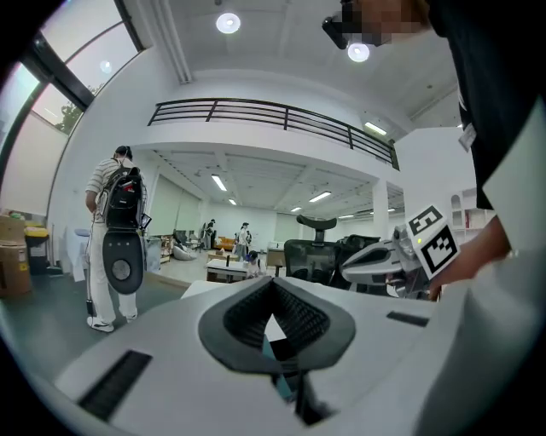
In this image, the depth of the spot at pixel (233, 166) is roughly 3.08 m.
The spot at pixel (350, 153) sits 2.14 m from the camera.
Of the two, the spot at pixel (229, 148) and the spot at pixel (260, 220), the one nearest the camera is the spot at pixel (229, 148).
Measured from the camera, the spot at pixel (222, 167) is 2.80 m away.
